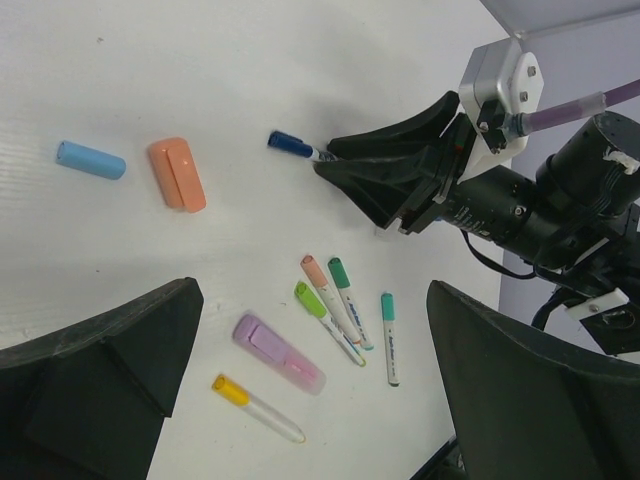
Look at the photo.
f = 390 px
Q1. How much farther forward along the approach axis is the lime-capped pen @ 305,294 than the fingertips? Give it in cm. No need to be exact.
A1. 10cm

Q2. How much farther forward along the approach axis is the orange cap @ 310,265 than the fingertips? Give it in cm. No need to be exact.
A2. 12cm

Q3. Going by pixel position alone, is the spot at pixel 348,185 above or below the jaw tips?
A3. above

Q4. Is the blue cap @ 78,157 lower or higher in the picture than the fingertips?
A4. higher

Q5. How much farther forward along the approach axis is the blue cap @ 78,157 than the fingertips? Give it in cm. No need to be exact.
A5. 8cm

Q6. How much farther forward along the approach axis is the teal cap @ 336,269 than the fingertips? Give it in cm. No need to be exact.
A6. 13cm

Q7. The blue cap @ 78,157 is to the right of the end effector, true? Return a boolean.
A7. false

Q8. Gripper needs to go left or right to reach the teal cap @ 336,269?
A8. right

